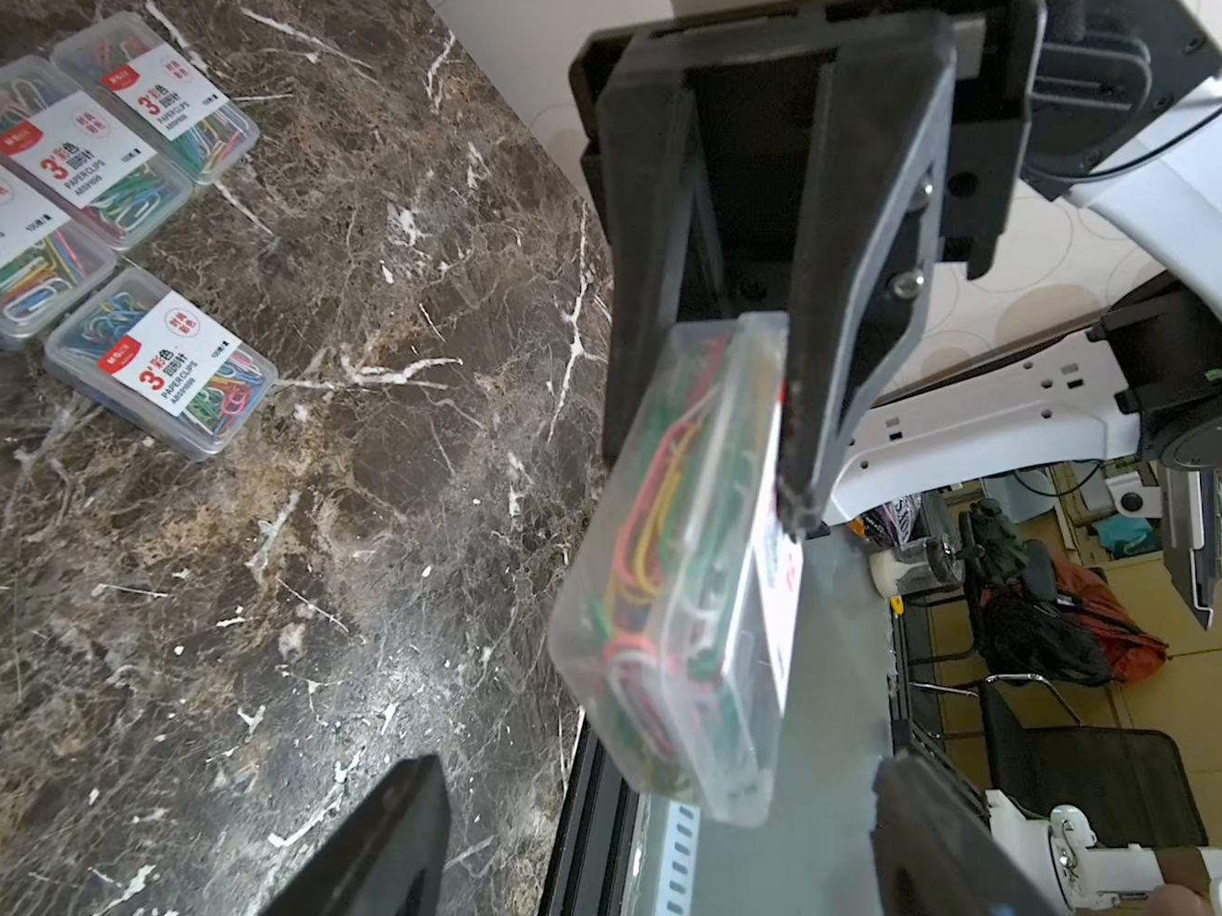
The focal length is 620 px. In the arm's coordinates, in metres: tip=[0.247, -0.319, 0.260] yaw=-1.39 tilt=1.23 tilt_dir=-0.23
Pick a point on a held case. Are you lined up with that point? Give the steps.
Held case: pixel (669, 613)
Where the gripper would land if lowered vertically: (657, 787)
Error right in the picture ≈ -0.023 m
Error up in the picture ≈ 0.015 m
Picture right, in the arm's axes = (cos(yaw), sin(yaw)) = (cos(-1.39), sin(-1.39)) = (0.180, -0.984)
Picture up, in the arm's axes = (-sin(yaw), cos(yaw)) = (0.984, 0.180)
Move = error right * picture right + error up * picture up = -0.023 * (0.180, -0.984) + 0.015 * (0.984, 0.180) = (0.011, 0.025) m
Goal = tip + move = (0.247, -0.319) + (0.011, 0.025) = (0.258, -0.294) m
Length of the move = sqrt(0.011^2 + 0.025^2) = 0.027 m
Lined up (within 0.02 m)? 0.027 >= 0.02, so no
